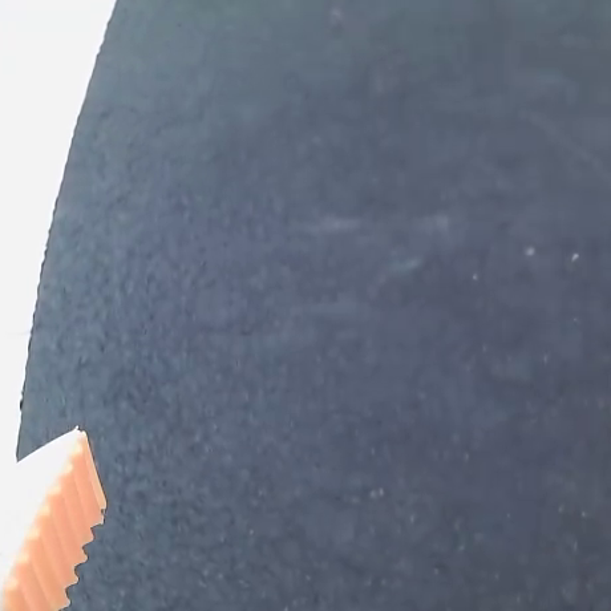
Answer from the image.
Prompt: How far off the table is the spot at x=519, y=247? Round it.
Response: 0 inches

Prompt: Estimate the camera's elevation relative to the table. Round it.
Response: 14 inches

